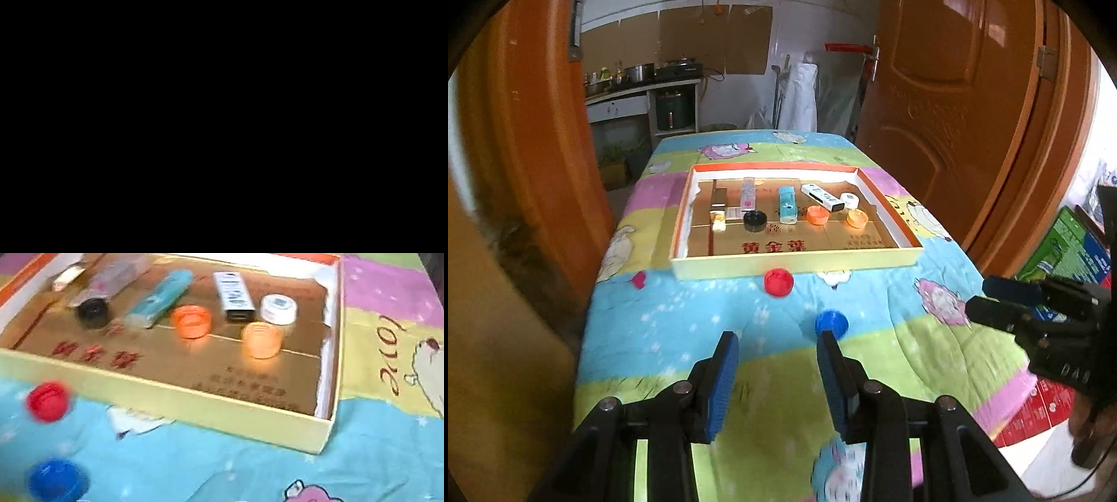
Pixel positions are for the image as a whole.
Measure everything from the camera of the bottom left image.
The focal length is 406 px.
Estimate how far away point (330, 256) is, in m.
0.36
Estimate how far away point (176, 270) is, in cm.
37.1
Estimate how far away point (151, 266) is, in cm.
41.2
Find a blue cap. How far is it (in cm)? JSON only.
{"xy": [57, 481], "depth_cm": 23.9}
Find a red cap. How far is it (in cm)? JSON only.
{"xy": [49, 401], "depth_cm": 28.1}
